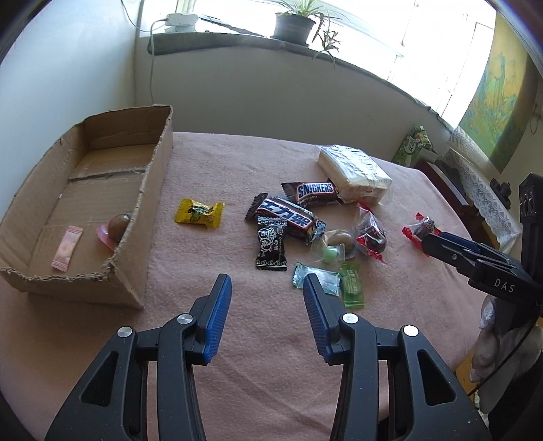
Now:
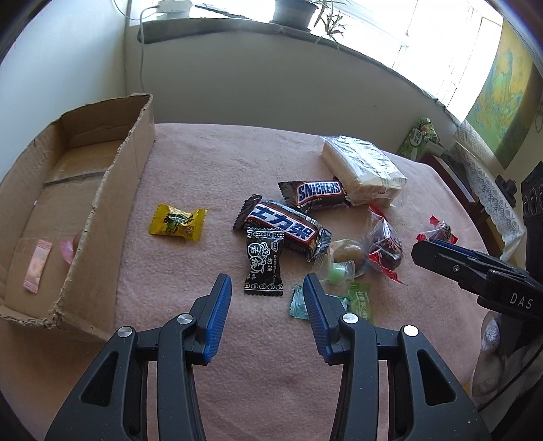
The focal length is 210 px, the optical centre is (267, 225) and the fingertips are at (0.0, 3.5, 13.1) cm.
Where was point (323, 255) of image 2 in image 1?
[319, 240]
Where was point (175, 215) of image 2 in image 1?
[198, 207]
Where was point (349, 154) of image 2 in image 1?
[341, 160]
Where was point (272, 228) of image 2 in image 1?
[277, 217]
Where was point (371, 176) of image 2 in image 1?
[359, 178]
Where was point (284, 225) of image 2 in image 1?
[287, 215]
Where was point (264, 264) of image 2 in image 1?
[272, 244]
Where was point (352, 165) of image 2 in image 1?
[343, 169]
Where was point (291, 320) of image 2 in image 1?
[294, 289]
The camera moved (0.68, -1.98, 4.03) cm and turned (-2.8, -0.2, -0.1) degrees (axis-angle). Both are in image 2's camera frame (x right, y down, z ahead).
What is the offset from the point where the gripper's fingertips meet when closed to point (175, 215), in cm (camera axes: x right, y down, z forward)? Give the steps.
Same point in image 1: (198, 207)
Lens distortion: too large to triangulate
Depth by eye ≈ 16.1 cm
Right of the camera ≈ -7.6 cm
Down from the camera ≈ -0.8 cm
From the fingertips = (right, down, depth) - fingertips = (-7.6, -0.8, 16.1) - (0.0, 3.5, 13.1) = (-7.6, -4.3, 3.0) cm
Between the fingers? no
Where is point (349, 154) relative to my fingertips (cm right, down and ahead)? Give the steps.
Same point in image 1: (341, 160)
Lens distortion: small
Corrected for the turn = (341, 160) rotated by (2.8, 0.2, 0.1) degrees = (343, 149)
Disparity in x = 343 - 349 = -6 px, too small to triangulate
Depth by eye ≈ 23.0 cm
Right of the camera ≈ 9.9 cm
Down from the camera ≈ -8.6 cm
From the fingertips = (right, down, depth) - fingertips = (9.9, -8.6, 23.0) - (0.0, 3.5, 13.1) = (9.9, -12.1, 9.9) cm
Between the fingers? no
